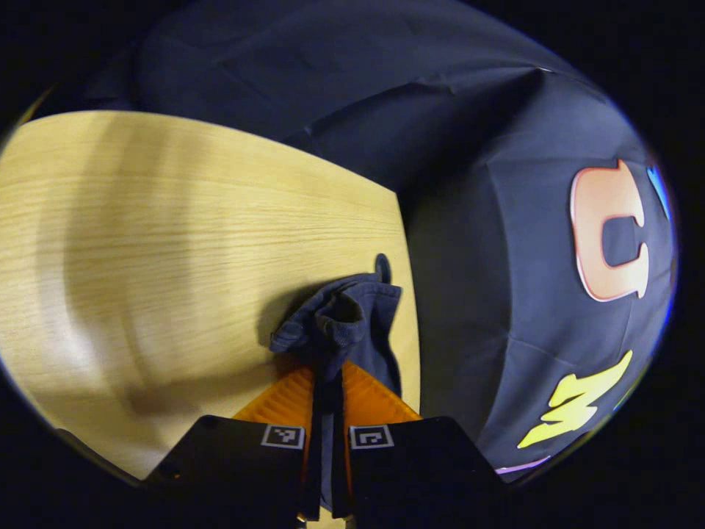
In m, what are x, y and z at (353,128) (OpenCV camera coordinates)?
(0.008, -0.317, 0.410)

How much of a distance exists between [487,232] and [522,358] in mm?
271

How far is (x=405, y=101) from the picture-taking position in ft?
1.123

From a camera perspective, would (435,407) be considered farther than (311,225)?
Yes

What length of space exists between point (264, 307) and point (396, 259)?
0.843 feet

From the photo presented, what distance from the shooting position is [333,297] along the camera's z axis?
175 millimetres

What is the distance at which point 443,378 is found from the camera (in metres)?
0.404

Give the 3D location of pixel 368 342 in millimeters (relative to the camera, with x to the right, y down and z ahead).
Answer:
(16, 85, 216)

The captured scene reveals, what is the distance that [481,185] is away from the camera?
32.7 centimetres

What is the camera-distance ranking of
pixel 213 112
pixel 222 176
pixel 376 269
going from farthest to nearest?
1. pixel 213 112
2. pixel 376 269
3. pixel 222 176

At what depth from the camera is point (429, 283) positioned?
402 millimetres

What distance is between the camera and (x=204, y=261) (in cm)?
11.4

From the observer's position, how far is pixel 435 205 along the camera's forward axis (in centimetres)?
38.0

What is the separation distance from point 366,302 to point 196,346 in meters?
0.151

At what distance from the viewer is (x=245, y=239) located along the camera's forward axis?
140 millimetres

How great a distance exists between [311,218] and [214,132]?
0.117 m

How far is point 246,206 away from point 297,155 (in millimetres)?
93

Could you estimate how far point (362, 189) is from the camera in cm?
29.7

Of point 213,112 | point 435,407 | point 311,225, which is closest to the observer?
point 311,225

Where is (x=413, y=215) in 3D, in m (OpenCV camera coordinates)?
(0.111, -0.099, 0.404)

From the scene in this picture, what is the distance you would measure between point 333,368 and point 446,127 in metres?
0.459

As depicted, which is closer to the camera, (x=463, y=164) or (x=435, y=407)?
(x=463, y=164)

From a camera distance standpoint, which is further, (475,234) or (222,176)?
(475,234)
